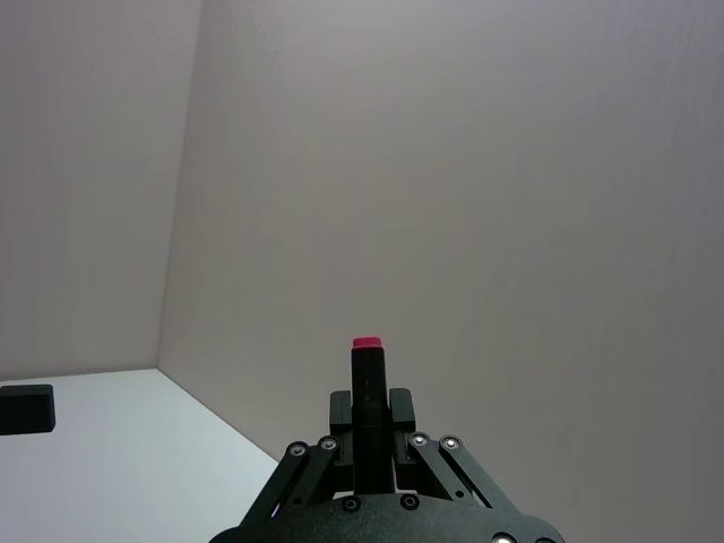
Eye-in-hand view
What's the distance from my viewpoint to the point at (69, 470)? Report lengths in cm. Number only.
=> 47.9
how far away is the point at (641, 404) from the camera in this shot
Report lengths in cm. Number only.
=> 29.5
what is distance of the point at (356, 516) to the camera
Report lengths in cm. Number only.
=> 10.0
